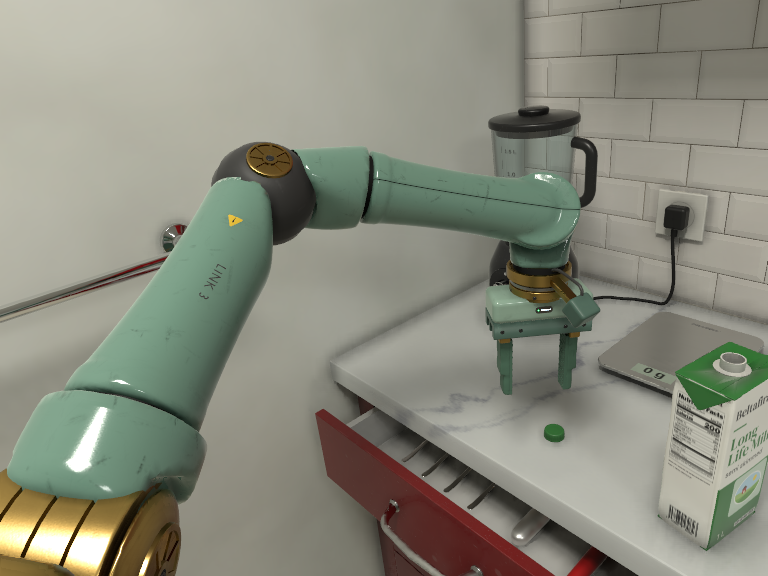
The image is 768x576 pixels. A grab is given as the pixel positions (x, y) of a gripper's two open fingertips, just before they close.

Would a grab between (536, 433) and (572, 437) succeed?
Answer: Yes

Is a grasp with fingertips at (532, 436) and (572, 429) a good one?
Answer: Yes

